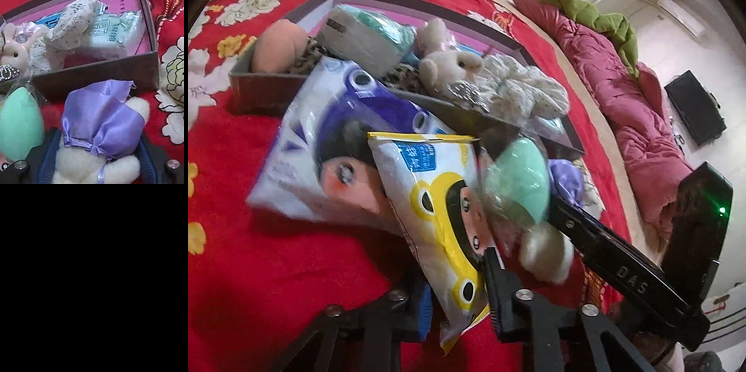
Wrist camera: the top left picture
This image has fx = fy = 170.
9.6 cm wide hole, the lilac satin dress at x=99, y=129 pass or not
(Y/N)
Y
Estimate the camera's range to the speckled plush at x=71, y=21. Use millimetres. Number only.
120
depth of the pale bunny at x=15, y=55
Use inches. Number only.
6.6
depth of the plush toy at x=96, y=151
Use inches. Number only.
3.5
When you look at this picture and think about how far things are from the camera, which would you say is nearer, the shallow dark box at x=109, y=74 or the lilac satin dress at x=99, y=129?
lilac satin dress
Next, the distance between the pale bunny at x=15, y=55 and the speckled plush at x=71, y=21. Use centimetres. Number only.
8.6
